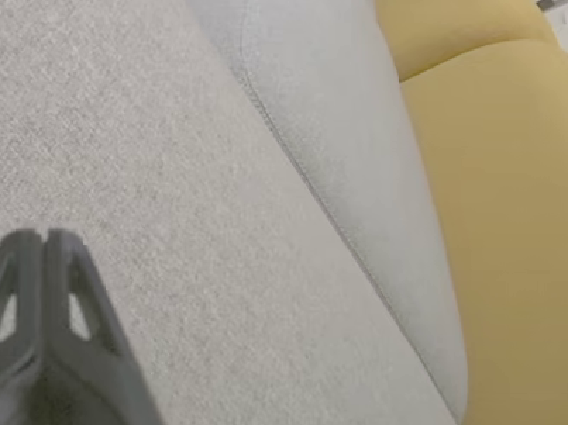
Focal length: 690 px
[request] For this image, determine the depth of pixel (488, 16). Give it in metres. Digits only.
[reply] 1.83
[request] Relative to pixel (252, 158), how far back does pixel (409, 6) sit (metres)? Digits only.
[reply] 1.68
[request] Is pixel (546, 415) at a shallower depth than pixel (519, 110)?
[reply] Yes.
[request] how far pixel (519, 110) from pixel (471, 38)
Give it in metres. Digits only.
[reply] 0.40
